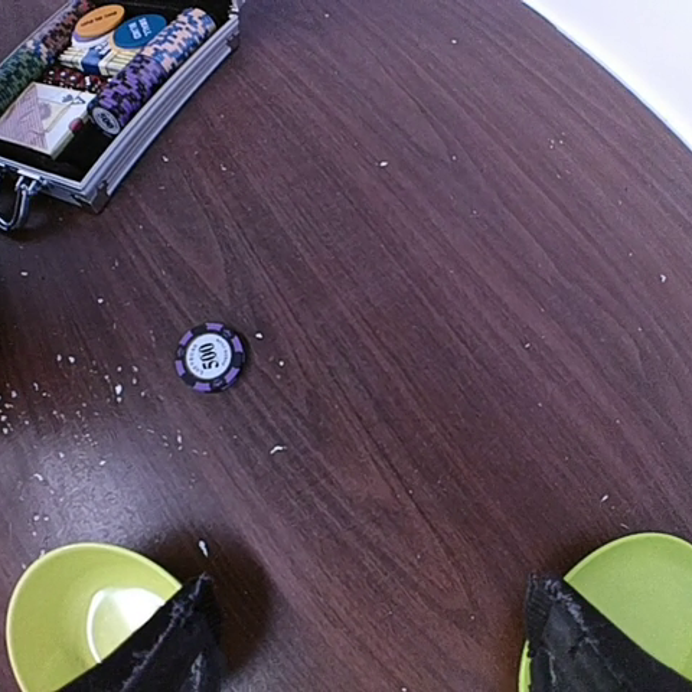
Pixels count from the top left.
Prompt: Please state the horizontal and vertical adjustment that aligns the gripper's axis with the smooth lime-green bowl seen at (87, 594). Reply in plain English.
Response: In the gripper's frame, pointing the fingers straight at the smooth lime-green bowl seen at (87, 594) calls for a shift of 15.1 centimetres left and 11.9 centimetres down.

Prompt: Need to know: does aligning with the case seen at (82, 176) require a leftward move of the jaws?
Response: yep

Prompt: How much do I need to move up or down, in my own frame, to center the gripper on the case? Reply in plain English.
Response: In the tool frame, the up-or-down offset from the tool line to the case is 7.8 centimetres up.

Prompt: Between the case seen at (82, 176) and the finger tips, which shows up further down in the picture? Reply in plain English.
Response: In the picture, the finger tips appear further down.

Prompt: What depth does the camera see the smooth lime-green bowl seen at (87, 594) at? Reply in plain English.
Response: The camera is separated from the smooth lime-green bowl seen at (87, 594) by 20.8 centimetres.

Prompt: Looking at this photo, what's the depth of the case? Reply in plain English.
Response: The camera depth at the case is 27.5 centimetres.

